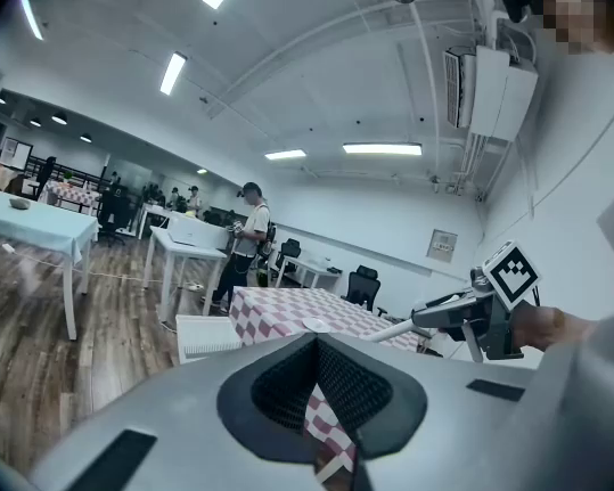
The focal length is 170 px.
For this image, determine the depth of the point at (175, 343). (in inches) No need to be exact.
Roughly 44 inches.
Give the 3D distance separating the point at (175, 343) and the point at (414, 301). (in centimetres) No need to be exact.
Best guess: 351 centimetres.
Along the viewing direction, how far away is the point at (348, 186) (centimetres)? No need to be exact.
398 centimetres.
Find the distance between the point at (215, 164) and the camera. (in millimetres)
About 3772 millimetres.
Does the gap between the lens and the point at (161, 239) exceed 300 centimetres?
Nope
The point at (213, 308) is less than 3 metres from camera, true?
Yep
